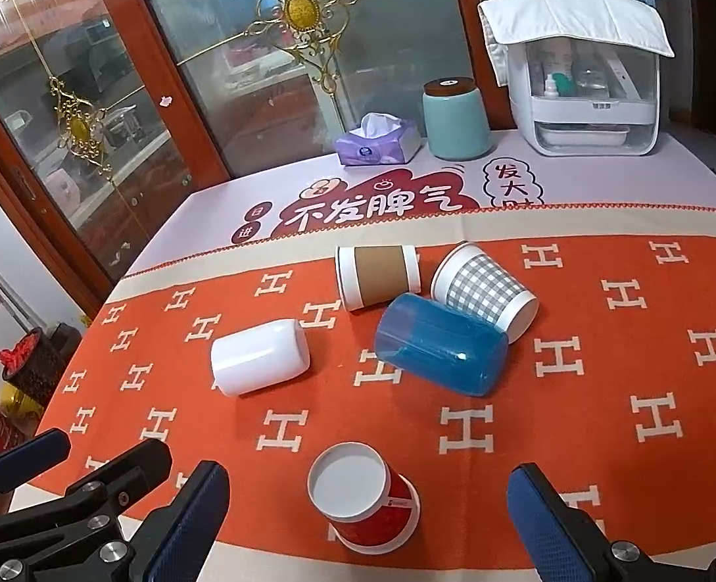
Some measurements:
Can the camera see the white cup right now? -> Yes.
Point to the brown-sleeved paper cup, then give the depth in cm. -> (377, 275), 42.5 cm
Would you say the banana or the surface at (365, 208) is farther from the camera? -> I don't see any banana in this image.
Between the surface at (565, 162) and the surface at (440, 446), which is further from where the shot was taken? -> The surface at (565, 162).
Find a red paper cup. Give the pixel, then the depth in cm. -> (369, 508), 22.1 cm
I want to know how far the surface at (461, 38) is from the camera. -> About 69.8 cm.
